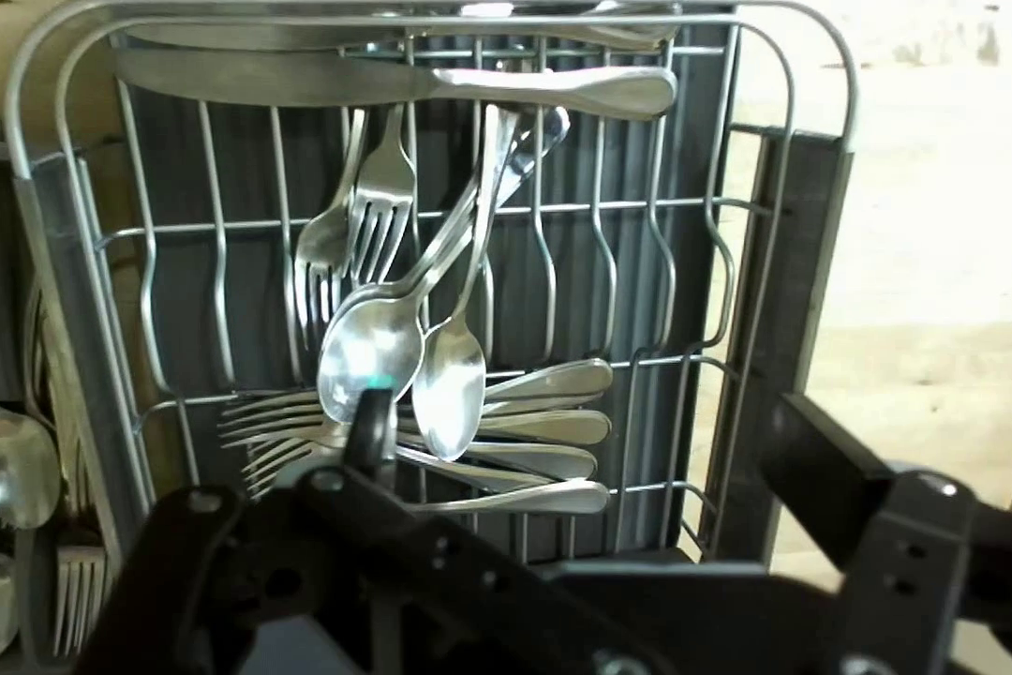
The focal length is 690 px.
Along the viewing direction, how far away is the knife at pixel x=297, y=81? [inches]
=> 11.3
I'm about to grab the fork at pixel x=380, y=207. How wide is it? [inches]
=> 1.0
The fork at pixel x=380, y=207 — real length? [inches]
=> 3.2
How far away does the cutlery tray at pixel x=605, y=251 sit from the point where this was shot? [inches]
=> 13.8
How far does the fork at pixel x=380, y=207 lie from the point of view of this shot? [inches]
=> 12.6
what's the real distance the metal spoon at pixel x=447, y=385 to the cutlery tray at pixel x=605, y=251
[inches]
=> 4.3
